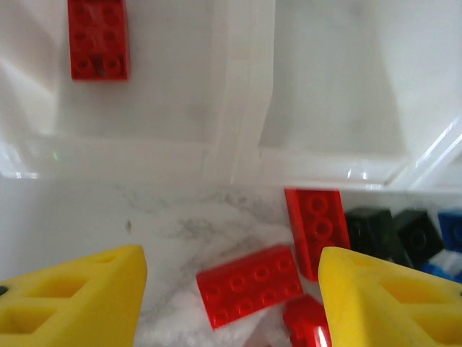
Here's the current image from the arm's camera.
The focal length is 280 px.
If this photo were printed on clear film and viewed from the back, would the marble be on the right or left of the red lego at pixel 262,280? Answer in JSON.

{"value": "right"}

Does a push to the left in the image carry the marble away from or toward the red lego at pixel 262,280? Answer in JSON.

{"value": "away from"}

